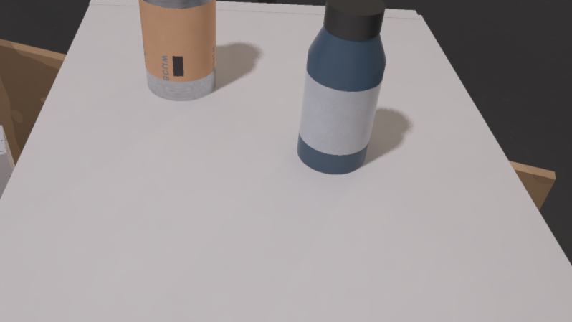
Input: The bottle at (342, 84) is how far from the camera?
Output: 27.9 centimetres
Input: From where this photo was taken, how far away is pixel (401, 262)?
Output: 27.1 centimetres
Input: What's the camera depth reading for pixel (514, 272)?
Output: 27.1 centimetres
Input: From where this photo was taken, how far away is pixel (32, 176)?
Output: 29.9 centimetres
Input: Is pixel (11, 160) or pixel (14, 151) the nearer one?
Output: pixel (11, 160)
